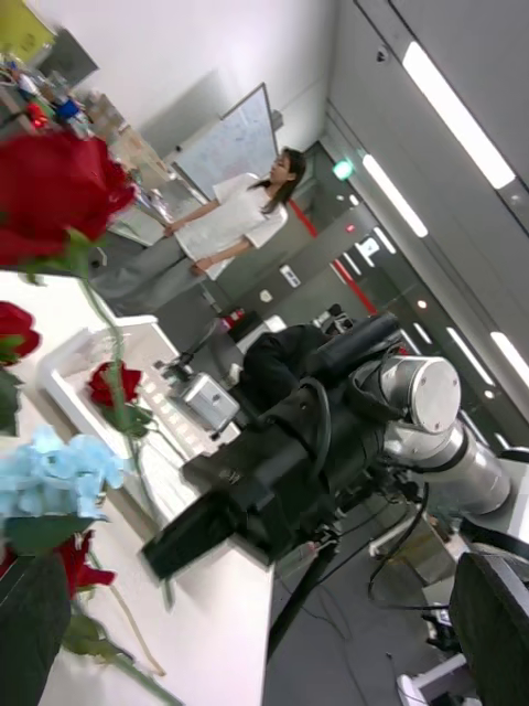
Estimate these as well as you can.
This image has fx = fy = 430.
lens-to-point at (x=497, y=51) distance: 2.82 meters
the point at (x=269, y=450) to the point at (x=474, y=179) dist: 4.42 meters
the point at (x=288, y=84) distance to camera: 4.07 meters
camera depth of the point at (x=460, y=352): 5.33 meters
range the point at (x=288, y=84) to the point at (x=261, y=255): 2.09 meters
